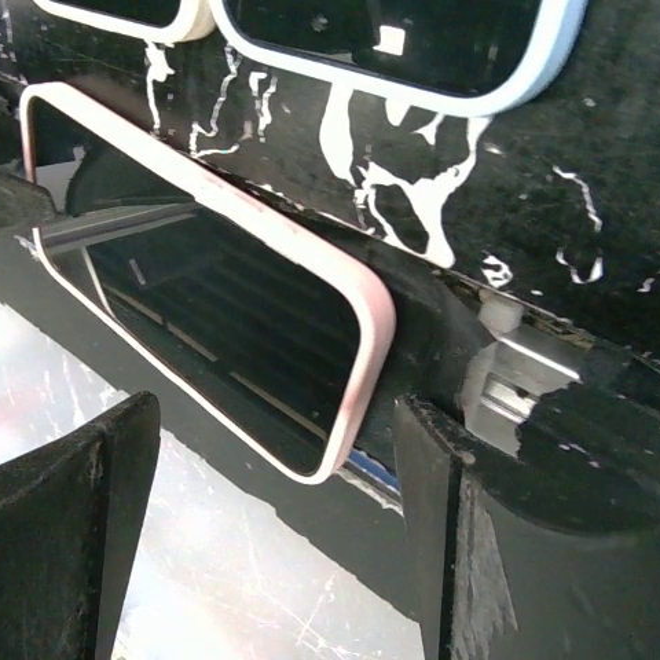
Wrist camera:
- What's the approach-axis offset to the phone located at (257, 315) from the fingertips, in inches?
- Roughly 1.2in ahead of the tips.
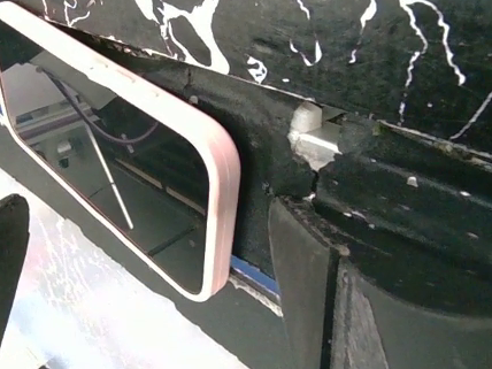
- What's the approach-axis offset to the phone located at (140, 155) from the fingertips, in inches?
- Roughly 1.0in ahead of the tips.
